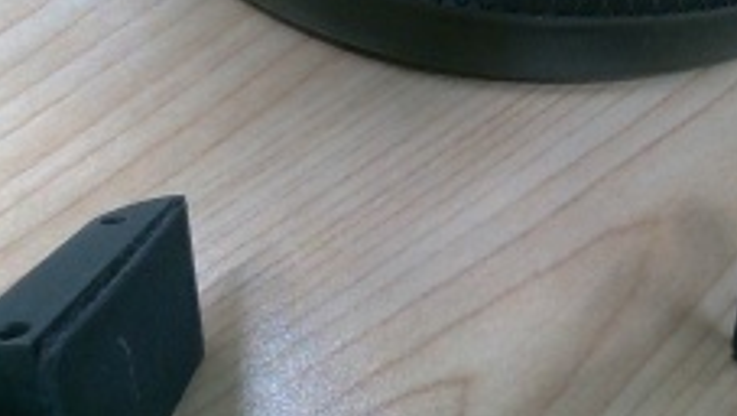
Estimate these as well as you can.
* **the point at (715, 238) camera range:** 14 cm
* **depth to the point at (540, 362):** 13 cm
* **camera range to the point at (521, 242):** 14 cm
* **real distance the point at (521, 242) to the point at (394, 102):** 4 cm
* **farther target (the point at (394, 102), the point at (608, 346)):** the point at (394, 102)
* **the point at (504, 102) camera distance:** 16 cm
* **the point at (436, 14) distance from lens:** 15 cm
